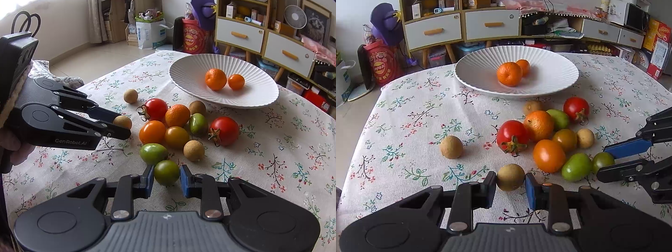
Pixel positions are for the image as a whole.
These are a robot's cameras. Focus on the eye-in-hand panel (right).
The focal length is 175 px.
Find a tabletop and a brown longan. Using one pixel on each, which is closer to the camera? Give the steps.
Tabletop: at (410, 125), depth ≈ 22.6 cm
Brown longan: at (510, 177), depth ≈ 14.2 cm
Compare the depths: 14.2 < 22.6
Closer: brown longan
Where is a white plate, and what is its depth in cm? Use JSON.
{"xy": [473, 74], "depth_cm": 27.3}
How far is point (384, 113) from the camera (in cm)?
24.9
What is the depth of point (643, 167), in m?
0.11
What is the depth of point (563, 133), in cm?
18.9
